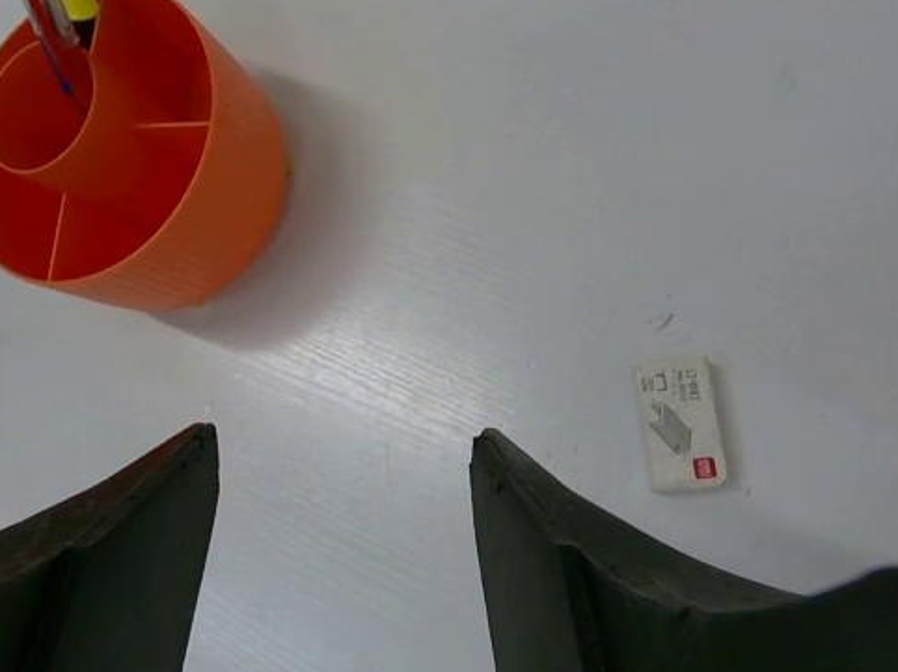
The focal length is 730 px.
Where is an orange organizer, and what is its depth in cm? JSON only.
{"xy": [140, 200], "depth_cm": 34.9}
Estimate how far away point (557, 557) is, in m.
0.082
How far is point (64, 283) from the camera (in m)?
0.324
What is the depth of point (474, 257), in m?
0.362
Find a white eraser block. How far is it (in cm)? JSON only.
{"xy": [679, 414], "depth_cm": 30.6}
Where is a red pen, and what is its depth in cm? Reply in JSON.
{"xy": [58, 36], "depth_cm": 29.7}
